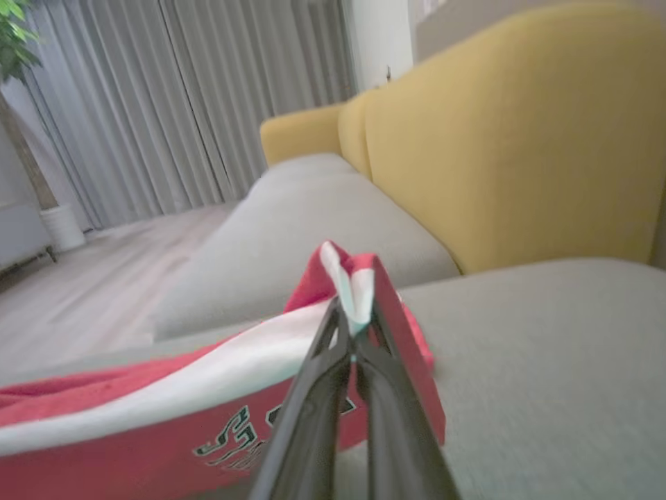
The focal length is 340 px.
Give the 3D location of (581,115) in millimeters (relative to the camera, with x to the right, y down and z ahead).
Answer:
(337, -183, 458)

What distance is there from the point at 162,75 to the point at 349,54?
1.722m

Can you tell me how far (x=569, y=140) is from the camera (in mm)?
468

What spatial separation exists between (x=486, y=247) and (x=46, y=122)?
4.177 m

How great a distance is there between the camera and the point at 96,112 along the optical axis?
131.25 inches

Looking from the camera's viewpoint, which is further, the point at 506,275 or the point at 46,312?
the point at 46,312

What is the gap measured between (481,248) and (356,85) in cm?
309.6

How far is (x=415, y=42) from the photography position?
1.600 meters

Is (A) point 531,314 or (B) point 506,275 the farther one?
(B) point 506,275

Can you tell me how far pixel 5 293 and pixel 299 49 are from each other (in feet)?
9.724

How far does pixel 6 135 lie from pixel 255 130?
2000 mm

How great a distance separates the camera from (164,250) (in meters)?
2.345

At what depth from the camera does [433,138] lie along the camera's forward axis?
68.5cm

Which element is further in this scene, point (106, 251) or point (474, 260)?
point (106, 251)

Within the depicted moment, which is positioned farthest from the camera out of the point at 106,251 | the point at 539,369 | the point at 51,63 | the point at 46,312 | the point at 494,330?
the point at 51,63

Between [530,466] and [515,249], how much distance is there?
1.340ft

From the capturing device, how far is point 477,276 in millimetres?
432

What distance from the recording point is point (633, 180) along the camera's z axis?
48.9 centimetres

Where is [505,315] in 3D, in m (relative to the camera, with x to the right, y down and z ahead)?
(0.169, 0.064, 0.323)

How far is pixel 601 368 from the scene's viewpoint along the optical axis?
0.238 m

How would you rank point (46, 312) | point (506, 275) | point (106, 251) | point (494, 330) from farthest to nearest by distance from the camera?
point (106, 251) > point (46, 312) > point (506, 275) > point (494, 330)

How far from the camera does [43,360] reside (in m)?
1.261

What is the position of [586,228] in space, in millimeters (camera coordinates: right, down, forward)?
(393, -34, 511)
